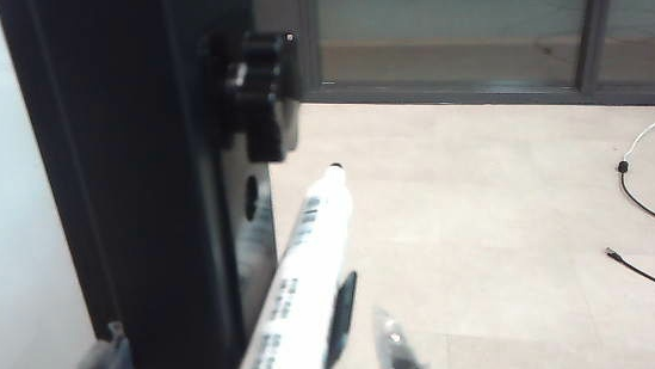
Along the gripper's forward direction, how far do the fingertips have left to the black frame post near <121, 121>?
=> Around 1.0 cm
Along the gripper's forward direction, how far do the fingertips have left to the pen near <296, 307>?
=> Around 1.7 cm
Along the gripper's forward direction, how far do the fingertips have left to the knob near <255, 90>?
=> Around 1.8 cm
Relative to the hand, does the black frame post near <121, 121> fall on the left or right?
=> Left
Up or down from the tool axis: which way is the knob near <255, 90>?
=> Up
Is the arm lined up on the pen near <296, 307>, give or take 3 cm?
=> Yes
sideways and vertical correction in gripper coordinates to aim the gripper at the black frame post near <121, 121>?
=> Left 2.0 cm and up 3.9 cm
